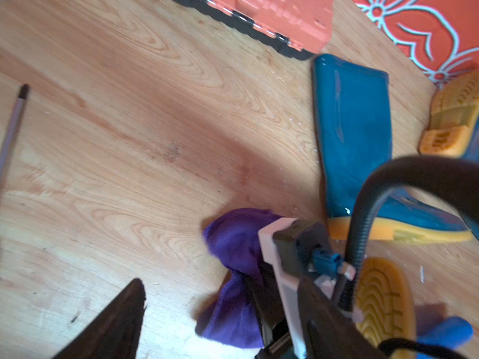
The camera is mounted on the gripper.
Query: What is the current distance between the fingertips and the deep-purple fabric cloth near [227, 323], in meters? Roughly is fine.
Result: about 0.18 meters
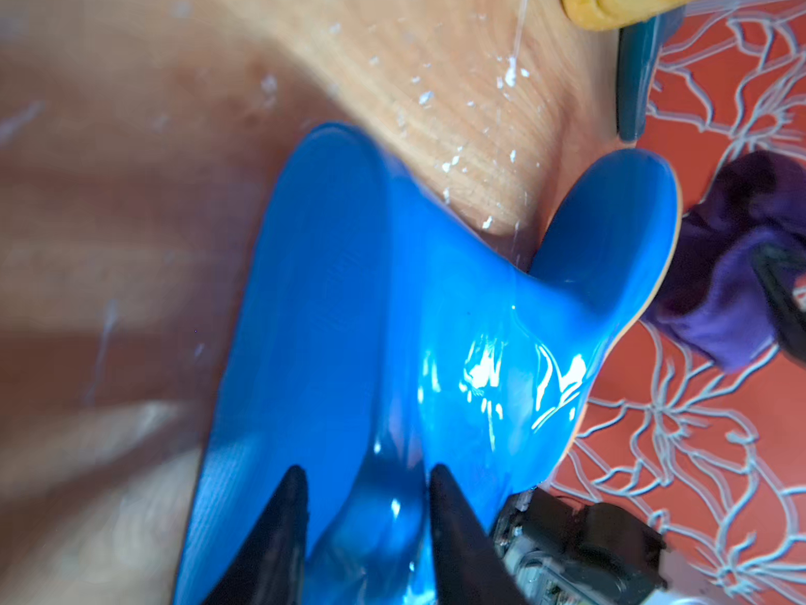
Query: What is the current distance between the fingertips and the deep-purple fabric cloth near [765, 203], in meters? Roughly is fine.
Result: about 0.34 meters
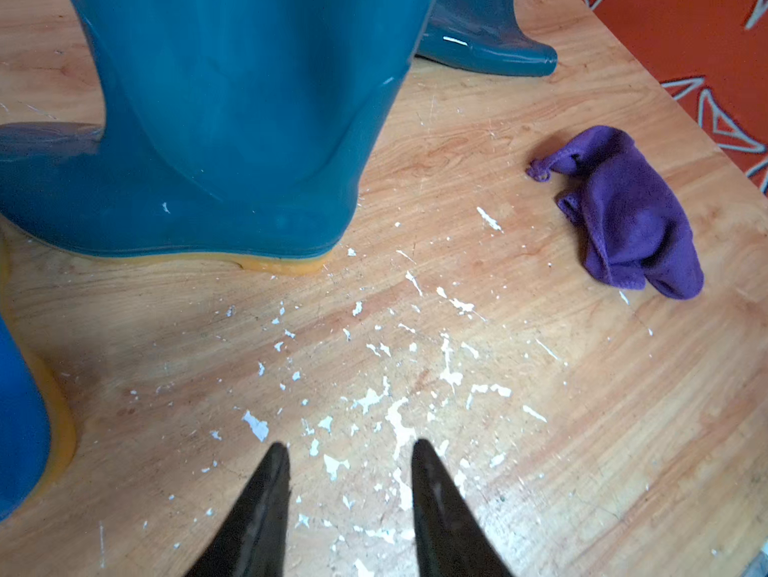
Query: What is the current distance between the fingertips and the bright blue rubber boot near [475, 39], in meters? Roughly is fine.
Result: about 0.42 meters
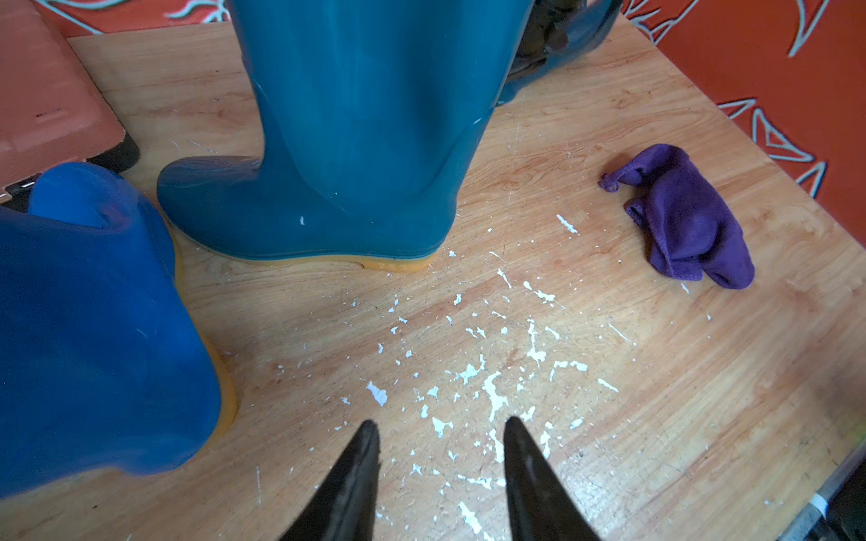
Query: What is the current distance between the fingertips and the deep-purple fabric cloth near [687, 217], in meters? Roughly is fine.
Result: about 0.35 meters
